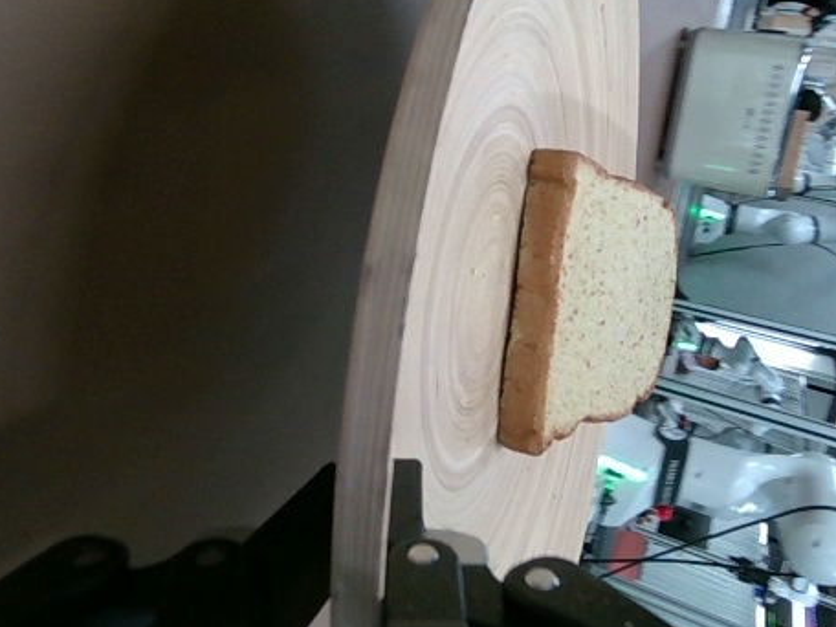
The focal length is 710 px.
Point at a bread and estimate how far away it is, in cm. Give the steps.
Location: (594, 264)
Edge pixels: (577, 426), (607, 173)
Span in pixels = √((607 - 577)² + (426 - 173)²) = 255 px
Actual span ≈ 9.9 cm
Distance from the camera = focal length · actual span / span in pixels = 710 · 9.9 / 255 = 27.6 cm
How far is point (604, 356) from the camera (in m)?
0.293
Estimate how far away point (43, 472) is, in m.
0.160
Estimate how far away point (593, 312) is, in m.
0.279
